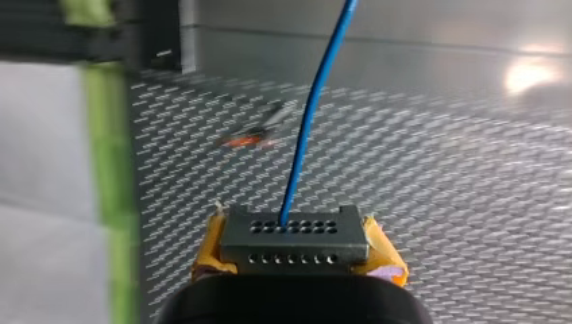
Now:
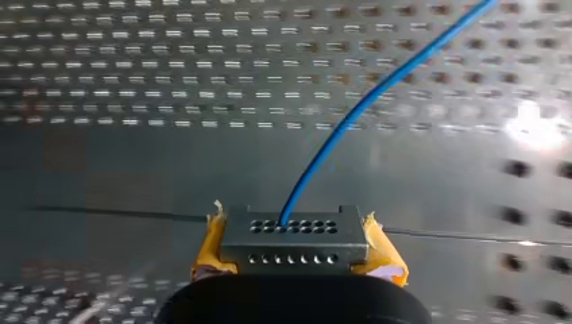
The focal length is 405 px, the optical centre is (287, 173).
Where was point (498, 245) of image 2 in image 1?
out of view
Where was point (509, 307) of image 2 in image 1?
out of view
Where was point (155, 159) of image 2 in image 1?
out of view
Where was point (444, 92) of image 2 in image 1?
out of view
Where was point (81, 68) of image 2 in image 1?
out of view
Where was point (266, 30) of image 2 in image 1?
out of view
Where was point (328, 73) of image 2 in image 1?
out of view
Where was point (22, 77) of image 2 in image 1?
out of view
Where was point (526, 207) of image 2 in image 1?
out of view
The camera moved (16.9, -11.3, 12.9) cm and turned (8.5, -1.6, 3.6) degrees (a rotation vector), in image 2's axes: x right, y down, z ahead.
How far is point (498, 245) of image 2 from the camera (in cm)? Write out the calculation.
Same point in image 1: out of view, so can't triangulate
Depth ≈ 26.1 cm
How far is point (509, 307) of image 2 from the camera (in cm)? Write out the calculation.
Same point in image 1: out of view, so can't triangulate
Depth ≈ 26.7 cm
